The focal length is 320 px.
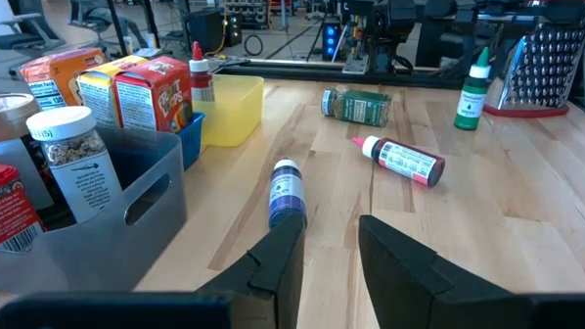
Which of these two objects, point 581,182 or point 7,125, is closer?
point 7,125

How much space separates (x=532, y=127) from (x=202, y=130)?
0.547 meters

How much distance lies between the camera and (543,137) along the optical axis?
50.0cm

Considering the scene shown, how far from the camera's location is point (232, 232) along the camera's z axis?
0.322 meters

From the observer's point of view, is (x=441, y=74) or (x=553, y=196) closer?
(x=553, y=196)

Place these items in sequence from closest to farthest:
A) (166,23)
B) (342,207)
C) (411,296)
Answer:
1. (411,296)
2. (342,207)
3. (166,23)

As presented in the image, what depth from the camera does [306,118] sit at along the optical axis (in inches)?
22.42

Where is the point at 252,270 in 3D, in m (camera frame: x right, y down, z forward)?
(-0.008, 0.022, 0.066)

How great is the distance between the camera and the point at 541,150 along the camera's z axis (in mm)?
466

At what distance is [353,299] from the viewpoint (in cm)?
24.8

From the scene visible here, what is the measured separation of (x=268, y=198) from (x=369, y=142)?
0.514 ft

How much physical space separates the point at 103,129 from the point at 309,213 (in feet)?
0.776

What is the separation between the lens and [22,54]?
10.654 ft

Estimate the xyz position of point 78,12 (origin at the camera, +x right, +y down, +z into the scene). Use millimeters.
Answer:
(-2120, -1509, 3219)

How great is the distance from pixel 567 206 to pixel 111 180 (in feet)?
1.629

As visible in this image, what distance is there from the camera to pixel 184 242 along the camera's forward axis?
31.2 centimetres

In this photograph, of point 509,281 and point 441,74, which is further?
point 441,74

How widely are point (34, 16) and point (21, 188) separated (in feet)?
12.992

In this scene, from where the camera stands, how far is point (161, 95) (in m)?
0.354

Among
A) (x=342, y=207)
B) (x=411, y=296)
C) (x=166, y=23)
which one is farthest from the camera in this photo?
(x=166, y=23)

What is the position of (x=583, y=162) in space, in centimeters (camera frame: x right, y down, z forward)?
(41.4, -0.4, 43.2)

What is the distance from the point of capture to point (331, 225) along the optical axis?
1.073ft

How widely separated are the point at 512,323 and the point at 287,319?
45mm
